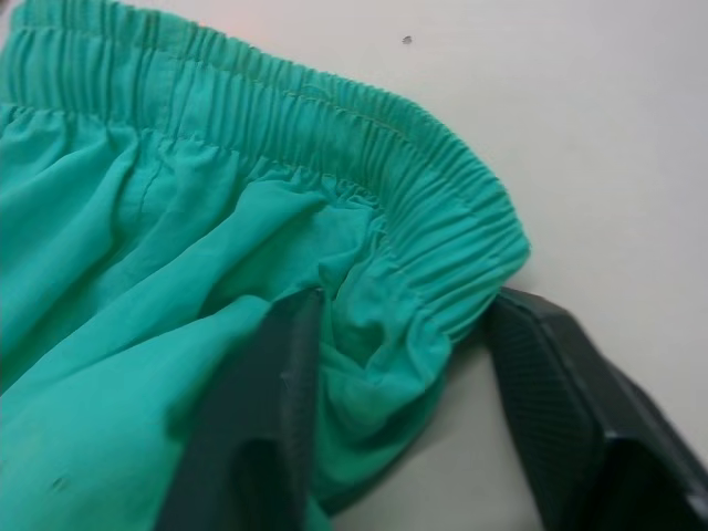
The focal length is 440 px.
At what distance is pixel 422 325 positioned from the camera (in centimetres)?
8.2

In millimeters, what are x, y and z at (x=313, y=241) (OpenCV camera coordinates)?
(-9, -5, 101)

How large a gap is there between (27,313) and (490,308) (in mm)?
95

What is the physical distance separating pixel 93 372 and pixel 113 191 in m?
0.04

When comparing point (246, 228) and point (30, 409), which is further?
point (246, 228)

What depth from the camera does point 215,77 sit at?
0.10 meters

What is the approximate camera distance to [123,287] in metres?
0.09

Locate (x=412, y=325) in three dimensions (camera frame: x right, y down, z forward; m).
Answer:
(0.011, 0.011, 0.082)

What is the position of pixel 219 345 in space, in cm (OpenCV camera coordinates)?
(-2.4, 1.4, 7.8)

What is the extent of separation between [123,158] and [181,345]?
0.05 metres

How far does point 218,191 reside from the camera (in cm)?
10.1

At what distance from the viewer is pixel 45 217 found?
9.4 cm

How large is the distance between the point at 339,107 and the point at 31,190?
69mm

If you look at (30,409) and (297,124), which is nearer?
(30,409)

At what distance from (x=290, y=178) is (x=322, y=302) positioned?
3.2 centimetres

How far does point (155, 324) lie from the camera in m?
0.09

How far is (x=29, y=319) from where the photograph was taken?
8.9cm

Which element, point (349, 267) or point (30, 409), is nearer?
point (30, 409)

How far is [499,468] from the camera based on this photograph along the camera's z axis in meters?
0.09

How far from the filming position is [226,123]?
0.330 feet

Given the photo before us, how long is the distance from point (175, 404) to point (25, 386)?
0.114 ft
